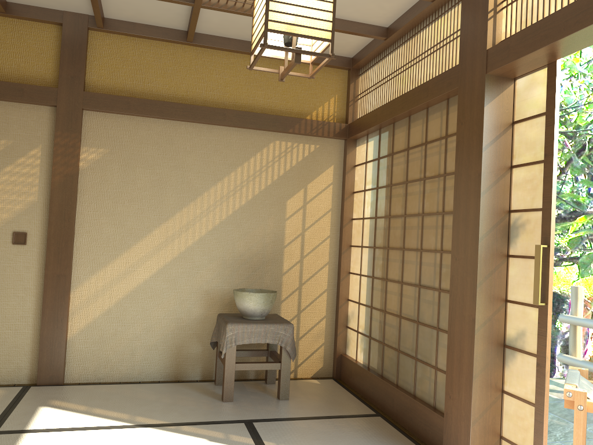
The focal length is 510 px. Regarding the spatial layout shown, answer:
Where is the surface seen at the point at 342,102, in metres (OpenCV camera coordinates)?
(0.44, -1.14, 4.88)

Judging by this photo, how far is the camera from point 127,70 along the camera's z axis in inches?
171

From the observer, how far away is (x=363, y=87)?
4.76 m

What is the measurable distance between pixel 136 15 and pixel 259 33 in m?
2.99

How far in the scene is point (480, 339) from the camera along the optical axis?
110 inches

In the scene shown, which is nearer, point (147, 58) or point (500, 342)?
point (500, 342)

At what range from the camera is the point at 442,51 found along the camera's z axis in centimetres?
347

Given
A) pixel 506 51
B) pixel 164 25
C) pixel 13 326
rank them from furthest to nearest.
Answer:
pixel 164 25, pixel 13 326, pixel 506 51

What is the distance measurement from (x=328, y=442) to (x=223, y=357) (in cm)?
105

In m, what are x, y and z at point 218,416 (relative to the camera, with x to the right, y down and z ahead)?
(-0.54, 1.34, 3.54)

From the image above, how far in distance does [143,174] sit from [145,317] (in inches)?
47.7

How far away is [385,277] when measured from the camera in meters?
4.06

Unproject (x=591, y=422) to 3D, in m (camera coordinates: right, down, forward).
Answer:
(2.41, 1.63, 4.19)

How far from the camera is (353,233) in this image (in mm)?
4763

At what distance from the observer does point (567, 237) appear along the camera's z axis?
8.03 meters

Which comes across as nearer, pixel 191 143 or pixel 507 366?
pixel 507 366

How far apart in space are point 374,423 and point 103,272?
2.45 meters

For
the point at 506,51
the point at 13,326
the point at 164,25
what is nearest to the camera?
the point at 506,51

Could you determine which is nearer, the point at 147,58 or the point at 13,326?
the point at 13,326

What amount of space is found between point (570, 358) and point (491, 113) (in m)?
3.82

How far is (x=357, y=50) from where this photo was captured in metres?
4.65

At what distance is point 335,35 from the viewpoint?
14.2 feet

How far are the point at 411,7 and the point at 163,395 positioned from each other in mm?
3447
